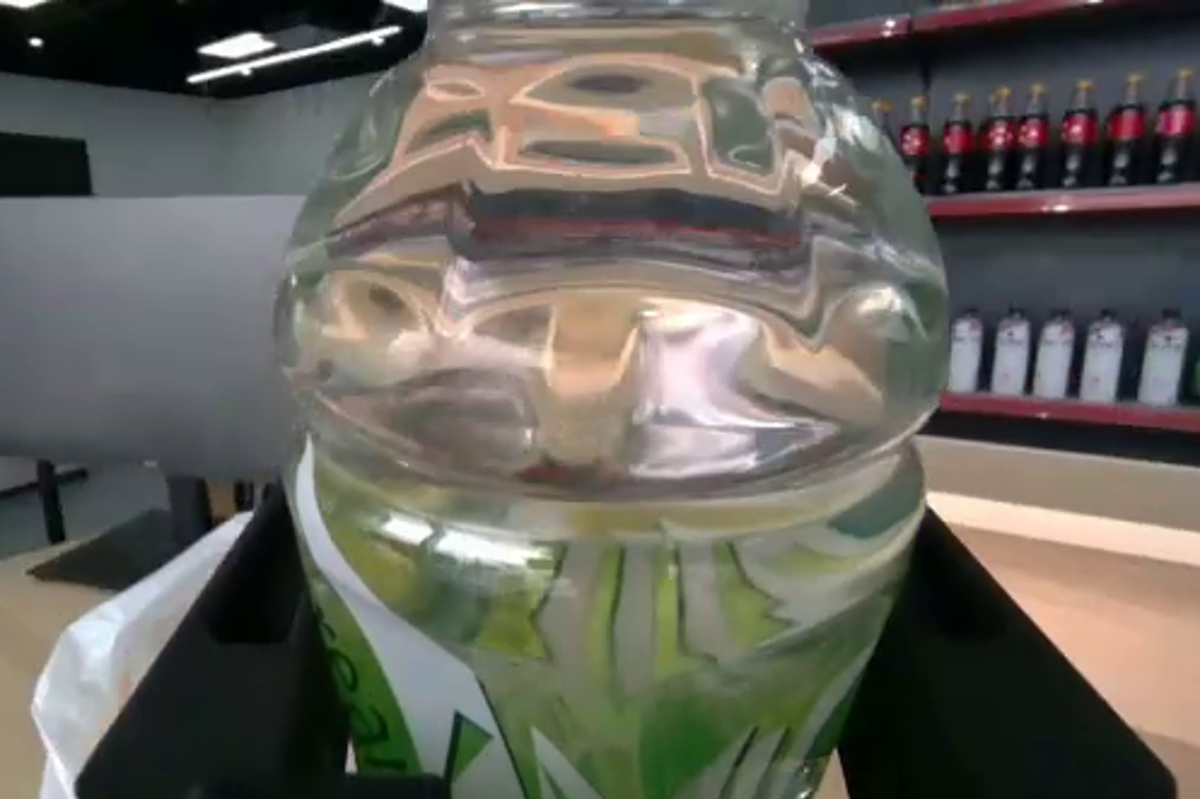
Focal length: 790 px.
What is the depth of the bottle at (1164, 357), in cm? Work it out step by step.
True span ≈ 20.1 cm
Edges: (1156, 403), (1173, 311)
Apparent span = √((1173 - 1156)² + (403 - 311)²) = 94 px
Distance from the camera = focal length · true span / apparent span = 790 · 20.1 / 94 = 168.9 cm
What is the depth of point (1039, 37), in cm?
168.6
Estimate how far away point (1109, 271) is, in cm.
180.6
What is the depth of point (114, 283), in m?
0.855
